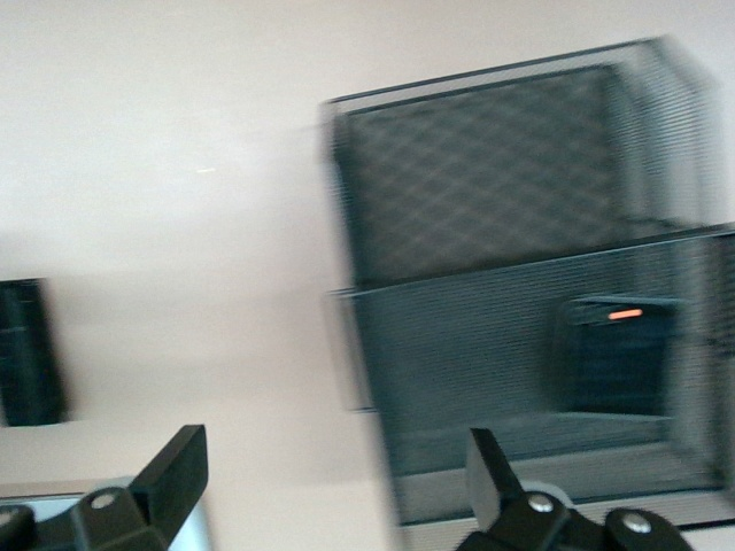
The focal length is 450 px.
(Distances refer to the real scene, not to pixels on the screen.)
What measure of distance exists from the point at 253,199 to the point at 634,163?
1.124 ft

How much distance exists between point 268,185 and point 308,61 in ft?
0.383

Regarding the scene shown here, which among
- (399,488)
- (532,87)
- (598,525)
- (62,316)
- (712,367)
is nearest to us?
(598,525)

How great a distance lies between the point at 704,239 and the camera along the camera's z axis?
28.9 cm

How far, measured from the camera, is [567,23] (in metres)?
0.379

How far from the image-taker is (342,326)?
0.440 meters

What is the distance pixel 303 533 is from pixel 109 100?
48.7 centimetres

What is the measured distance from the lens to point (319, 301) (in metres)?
0.436

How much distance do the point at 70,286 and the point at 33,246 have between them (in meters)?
0.053

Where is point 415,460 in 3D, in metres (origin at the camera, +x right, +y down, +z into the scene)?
(0.041, 0.169, 0.408)

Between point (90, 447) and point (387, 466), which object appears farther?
point (90, 447)

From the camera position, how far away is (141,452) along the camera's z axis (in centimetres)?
48.1

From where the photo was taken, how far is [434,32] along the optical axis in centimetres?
38.6

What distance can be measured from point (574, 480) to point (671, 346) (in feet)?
0.463

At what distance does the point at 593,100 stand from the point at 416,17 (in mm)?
171

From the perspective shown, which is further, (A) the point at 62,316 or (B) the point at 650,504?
(A) the point at 62,316

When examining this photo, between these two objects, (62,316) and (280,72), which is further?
(62,316)

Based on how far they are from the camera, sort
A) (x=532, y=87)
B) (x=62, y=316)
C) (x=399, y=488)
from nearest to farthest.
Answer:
(x=399, y=488), (x=532, y=87), (x=62, y=316)

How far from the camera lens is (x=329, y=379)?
17.77 inches

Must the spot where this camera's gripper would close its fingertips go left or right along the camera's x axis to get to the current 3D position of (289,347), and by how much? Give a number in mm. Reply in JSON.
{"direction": "left", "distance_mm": 70}

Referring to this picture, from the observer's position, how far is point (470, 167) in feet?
1.322

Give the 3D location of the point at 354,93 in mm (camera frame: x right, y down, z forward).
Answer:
(-15, -166, 400)

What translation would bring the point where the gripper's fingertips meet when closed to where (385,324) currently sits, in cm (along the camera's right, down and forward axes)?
(2.1, -2.9, 13.3)

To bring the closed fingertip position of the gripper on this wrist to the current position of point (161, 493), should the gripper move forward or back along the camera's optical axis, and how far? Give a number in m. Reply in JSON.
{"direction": "back", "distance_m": 0.048}

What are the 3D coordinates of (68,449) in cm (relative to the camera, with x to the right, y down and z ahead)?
(-33.4, 19.0, 48.7)

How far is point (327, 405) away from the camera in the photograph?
456 millimetres

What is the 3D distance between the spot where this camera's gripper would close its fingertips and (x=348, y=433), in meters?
0.315
